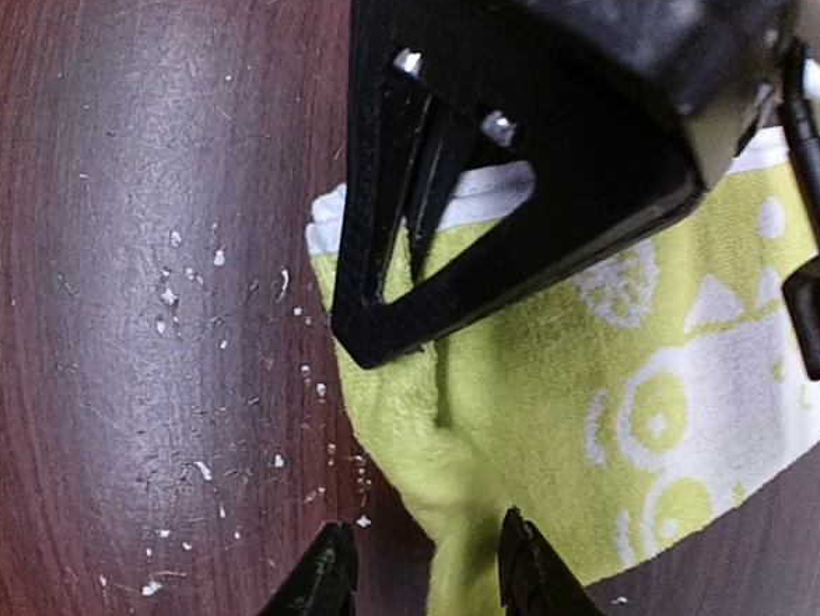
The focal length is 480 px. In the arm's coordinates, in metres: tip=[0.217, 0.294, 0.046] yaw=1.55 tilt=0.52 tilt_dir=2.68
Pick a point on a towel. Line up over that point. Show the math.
Towel: pixel (628, 402)
Spot straight below the gripper: (415, 519)
Offset right in the image ~ 0.064 m
Offset up in the image ~ 0.023 m
Image right, in the arm's axes = (cos(yaw), sin(yaw)) = (cos(1.55), sin(1.55)) = (0.021, 1.000)
Image up, in the arm's axes = (-sin(yaw), cos(yaw)) = (-1.000, 0.021)
Move = offset right * image right + offset up * image up = 0.064 * (0.021, 1.000) + 0.023 * (-1.000, 0.021) = (-0.022, 0.064) m
Goal = tip + move = (0.217, 0.294) + (-0.022, 0.064) = (0.195, 0.358) m
Length of the move = sqrt((-0.022)**2 + 0.064**2) = 0.068 m
Lined up already (within 0.02 m)? 0.068 >= 0.02, so no
